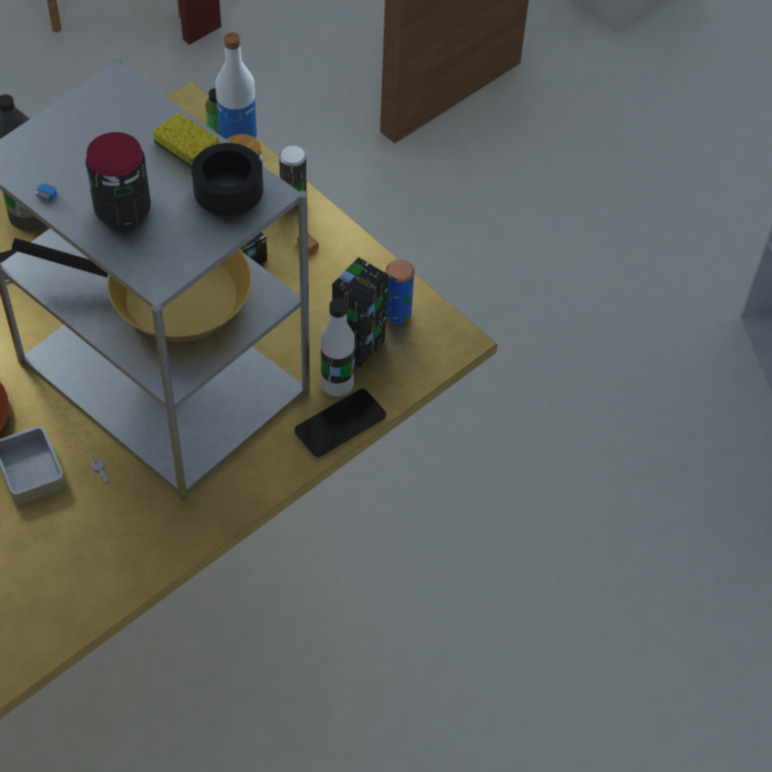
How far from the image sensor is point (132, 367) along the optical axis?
258.7 centimetres

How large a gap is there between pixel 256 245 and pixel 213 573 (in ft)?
3.24

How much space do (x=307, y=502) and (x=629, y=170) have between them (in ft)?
4.66

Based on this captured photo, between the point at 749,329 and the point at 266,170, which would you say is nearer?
the point at 266,170

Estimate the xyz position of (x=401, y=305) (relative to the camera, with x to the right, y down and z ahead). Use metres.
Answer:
(0.028, -0.151, 2.951)

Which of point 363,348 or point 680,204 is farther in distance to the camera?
point 680,204

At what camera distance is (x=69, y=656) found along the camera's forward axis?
8.472 feet

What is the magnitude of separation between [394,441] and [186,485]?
1216 millimetres

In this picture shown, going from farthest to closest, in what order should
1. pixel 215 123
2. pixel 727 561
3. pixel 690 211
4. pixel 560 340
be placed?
pixel 690 211
pixel 560 340
pixel 727 561
pixel 215 123

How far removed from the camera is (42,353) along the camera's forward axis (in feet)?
9.58

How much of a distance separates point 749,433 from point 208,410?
1.66 m

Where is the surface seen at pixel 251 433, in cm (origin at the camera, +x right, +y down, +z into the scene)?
(-24.1, 8.5, 283.1)

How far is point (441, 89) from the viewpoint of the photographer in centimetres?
450.2

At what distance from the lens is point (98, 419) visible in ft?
9.31

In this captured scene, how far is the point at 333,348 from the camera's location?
2.79 meters

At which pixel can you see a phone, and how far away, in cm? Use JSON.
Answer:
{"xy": [340, 422], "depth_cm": 285.7}

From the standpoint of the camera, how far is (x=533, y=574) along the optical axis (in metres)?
3.72

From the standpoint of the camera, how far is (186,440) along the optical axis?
281.9 cm
